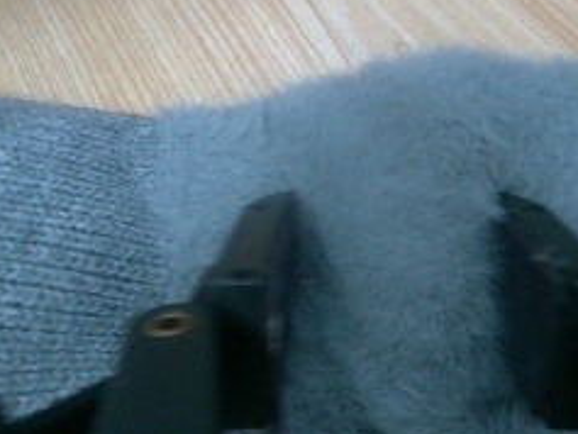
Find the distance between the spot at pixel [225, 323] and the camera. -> 74 millimeters.
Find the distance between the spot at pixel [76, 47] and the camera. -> 155 millimeters.
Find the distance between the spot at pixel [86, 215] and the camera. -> 109 millimeters.
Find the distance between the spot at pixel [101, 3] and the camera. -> 162 millimeters.
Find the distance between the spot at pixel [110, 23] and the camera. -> 158 millimeters.
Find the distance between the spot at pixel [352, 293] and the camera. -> 98 millimeters.
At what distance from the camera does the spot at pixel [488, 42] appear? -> 146 millimeters.
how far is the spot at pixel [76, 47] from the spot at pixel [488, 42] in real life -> 117 millimeters.
